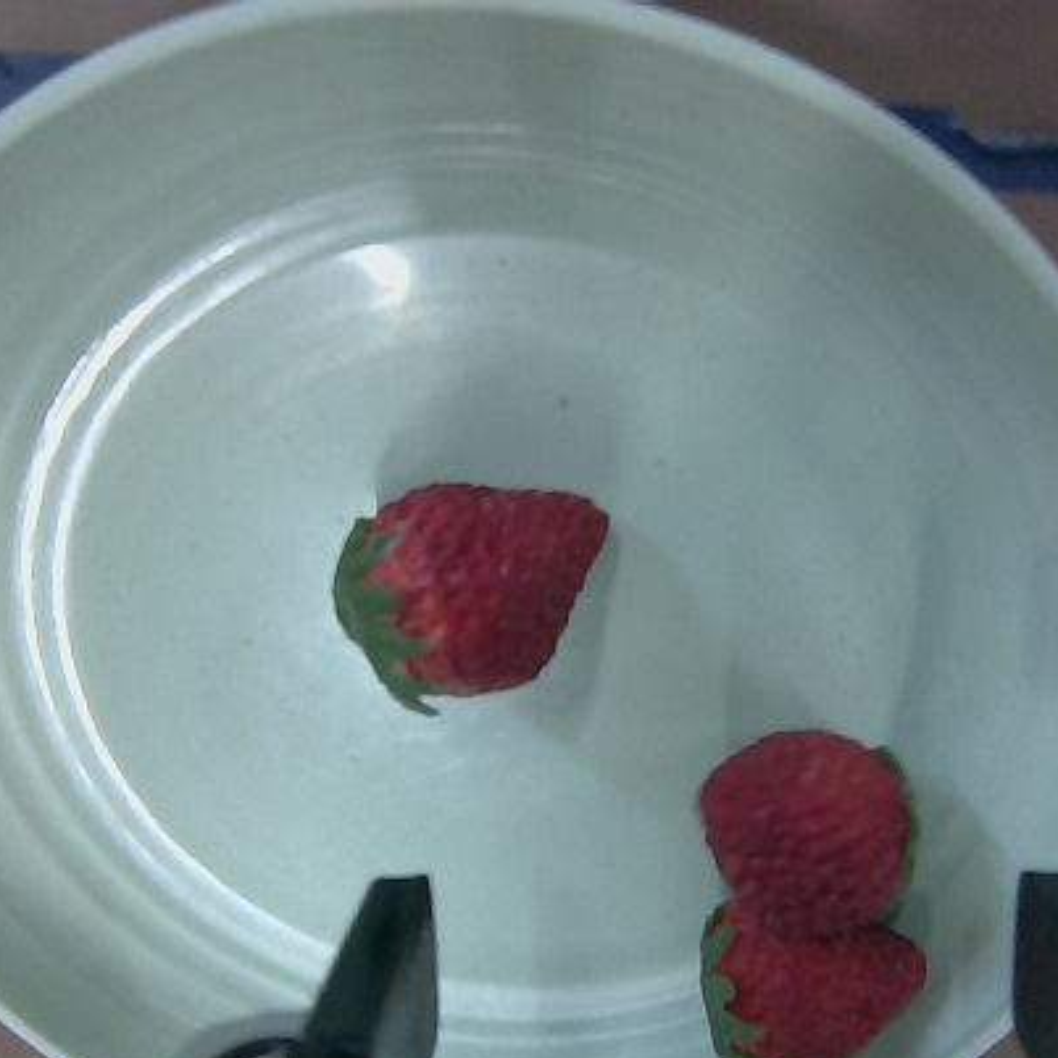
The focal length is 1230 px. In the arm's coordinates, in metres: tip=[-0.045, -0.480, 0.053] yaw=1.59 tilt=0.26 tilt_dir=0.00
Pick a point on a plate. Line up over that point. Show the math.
Plate: at (290, 264)
Going straight down, the gripper lands at: (716, 780)
Gap right in the image ≈ -0.055 m
Gap up in the image ≈ 0.078 m
Image right, in the arm's axes = (cos(yaw), sin(yaw)) = (cos(1.59), sin(1.59)) = (-0.019, 1.000)
Image up, in the arm's axes = (-sin(yaw), cos(yaw)) = (-1.000, -0.019)
Move = gap right × image right + gap up × image up = -0.055 × (-0.019, 1.000) + 0.078 × (-1.000, -0.019) = (-0.077, -0.056) m
New position = tip + move = (-0.045, -0.480) + (-0.077, -0.056) = (-0.122, -0.536) m
Length of the move = √((-0.077)² + (-0.056)²) = 0.095 m
Lined up before the move (within 0.02 m)? 0.095 ≥ 0.02, so no
